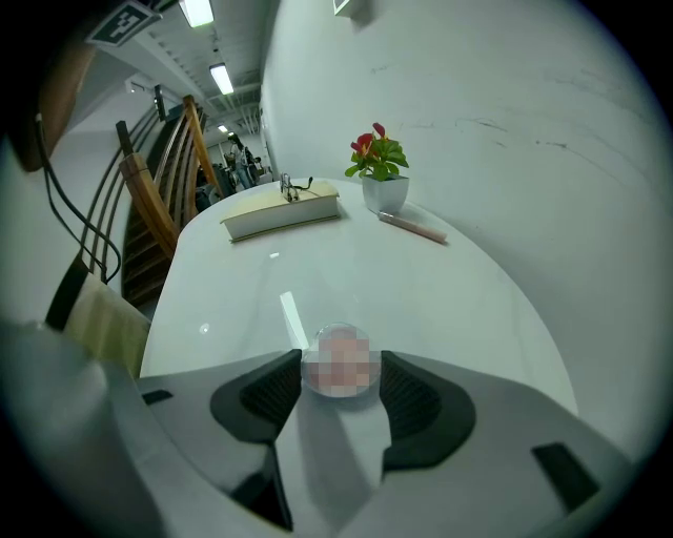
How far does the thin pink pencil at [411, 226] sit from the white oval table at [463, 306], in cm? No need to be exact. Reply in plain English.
The 3D distance between the white oval table at [463, 306] and the thin pink pencil at [411, 226] comes to 15 centimeters.
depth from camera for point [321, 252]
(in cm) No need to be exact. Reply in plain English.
In this image, the depth of point [321, 252] is roughly 22 centimeters.
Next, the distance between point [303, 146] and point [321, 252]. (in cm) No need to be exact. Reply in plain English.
The real-world distance between point [303, 146] and point [321, 252] is approximately 106 centimeters.
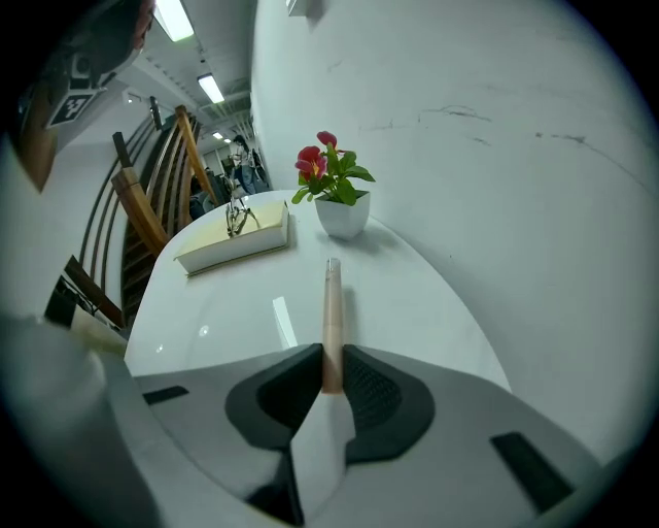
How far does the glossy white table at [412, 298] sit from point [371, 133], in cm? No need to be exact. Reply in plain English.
The 3D distance between point [371, 133] and the glossy white table at [412, 298] comes to 26 centimeters.
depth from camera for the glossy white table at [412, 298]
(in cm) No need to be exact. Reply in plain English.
In this image, the depth of the glossy white table at [412, 298] is roughly 16 centimeters.
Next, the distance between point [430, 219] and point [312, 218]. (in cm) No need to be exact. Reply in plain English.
The real-world distance between point [430, 219] and point [312, 218] is approximately 24 centimeters.
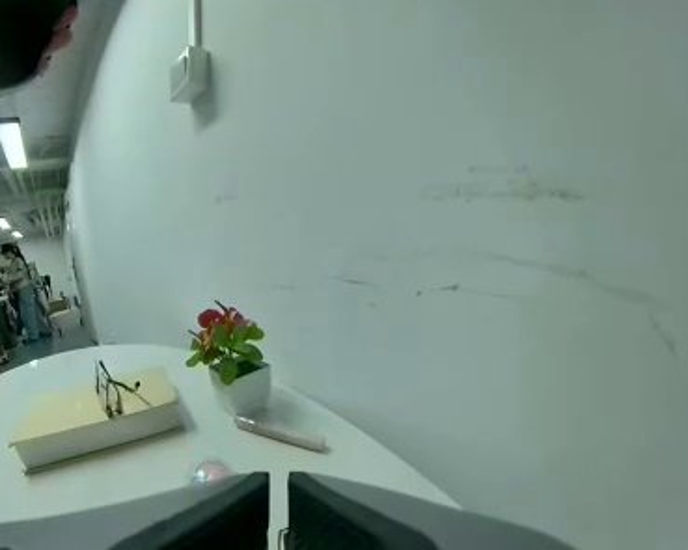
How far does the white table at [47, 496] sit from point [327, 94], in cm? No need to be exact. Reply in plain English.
The 3D distance between point [327, 94] and the white table at [47, 496] comes to 57 centimeters.
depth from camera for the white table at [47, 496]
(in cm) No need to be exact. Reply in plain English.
In this image, the depth of the white table at [47, 496] is roughly 13 centimeters.
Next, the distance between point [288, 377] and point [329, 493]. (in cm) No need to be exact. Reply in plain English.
The real-world distance between point [288, 377] and point [329, 493] is approximately 37 centimeters.
